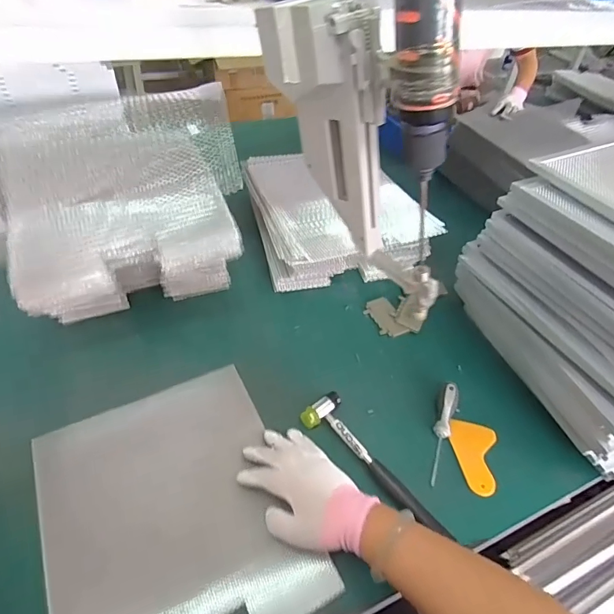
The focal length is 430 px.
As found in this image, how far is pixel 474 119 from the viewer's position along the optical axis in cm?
136.3

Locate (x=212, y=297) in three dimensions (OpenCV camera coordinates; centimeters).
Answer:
(-16.7, -2.0, 77.9)

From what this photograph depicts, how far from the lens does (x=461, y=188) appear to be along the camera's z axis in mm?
1051

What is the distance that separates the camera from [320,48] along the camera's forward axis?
9.98 inches

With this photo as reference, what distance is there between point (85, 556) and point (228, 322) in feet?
1.253

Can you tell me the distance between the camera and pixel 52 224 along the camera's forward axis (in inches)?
22.82

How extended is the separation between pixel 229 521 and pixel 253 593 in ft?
0.254

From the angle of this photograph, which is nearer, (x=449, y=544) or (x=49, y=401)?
(x=449, y=544)

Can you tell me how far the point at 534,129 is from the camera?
3.811ft

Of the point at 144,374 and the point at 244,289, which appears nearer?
the point at 144,374

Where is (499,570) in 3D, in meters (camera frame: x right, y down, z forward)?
(0.183, 0.248, 0.418)

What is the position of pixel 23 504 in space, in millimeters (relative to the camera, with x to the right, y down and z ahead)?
(-356, 247, 572)

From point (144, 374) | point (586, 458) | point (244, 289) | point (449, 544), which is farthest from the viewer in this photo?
point (244, 289)

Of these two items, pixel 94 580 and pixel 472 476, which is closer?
pixel 94 580

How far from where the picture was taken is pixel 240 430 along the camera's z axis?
1.934 ft

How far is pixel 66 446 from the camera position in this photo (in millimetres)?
552

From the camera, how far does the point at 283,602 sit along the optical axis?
479 millimetres

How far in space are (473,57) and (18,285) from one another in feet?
5.597

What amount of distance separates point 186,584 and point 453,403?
406 millimetres

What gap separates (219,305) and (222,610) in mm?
444

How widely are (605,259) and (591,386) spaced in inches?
6.28

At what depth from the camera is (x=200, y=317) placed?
2.507 ft

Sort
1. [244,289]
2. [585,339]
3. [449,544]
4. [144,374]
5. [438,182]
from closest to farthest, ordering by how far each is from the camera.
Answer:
1. [449,544]
2. [585,339]
3. [144,374]
4. [244,289]
5. [438,182]
